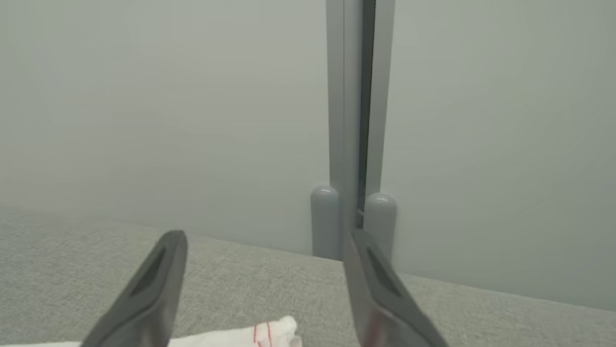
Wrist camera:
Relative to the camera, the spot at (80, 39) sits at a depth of 0.542 metres.
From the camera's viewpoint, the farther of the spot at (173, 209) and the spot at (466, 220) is the spot at (173, 209).
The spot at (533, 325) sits 0.177 metres from the camera.
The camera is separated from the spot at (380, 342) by 0.081 metres.
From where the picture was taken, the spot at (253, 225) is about 0.609 metres away.
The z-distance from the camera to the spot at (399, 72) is 0.440 metres.
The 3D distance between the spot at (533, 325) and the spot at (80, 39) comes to 0.617 metres.
